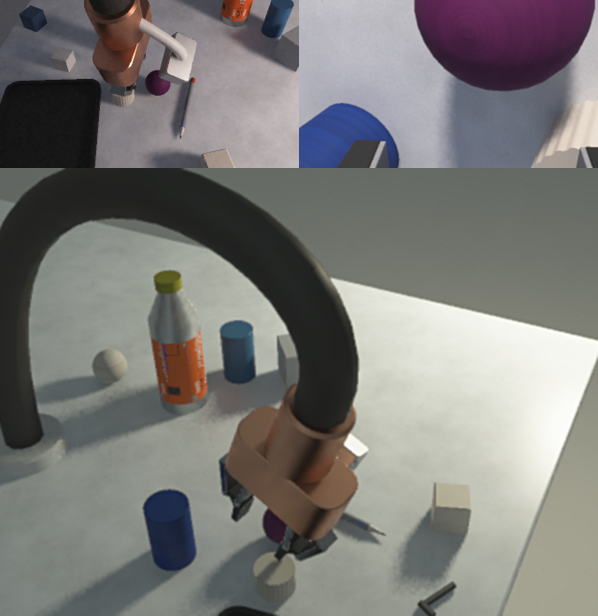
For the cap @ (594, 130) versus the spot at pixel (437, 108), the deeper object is the spot at pixel (437, 108).
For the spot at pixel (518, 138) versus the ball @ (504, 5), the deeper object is the spot at pixel (518, 138).
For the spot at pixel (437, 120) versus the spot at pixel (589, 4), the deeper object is the spot at pixel (437, 120).
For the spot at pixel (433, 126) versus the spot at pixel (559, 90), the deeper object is the spot at pixel (433, 126).
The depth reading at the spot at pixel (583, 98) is 0.116 m.
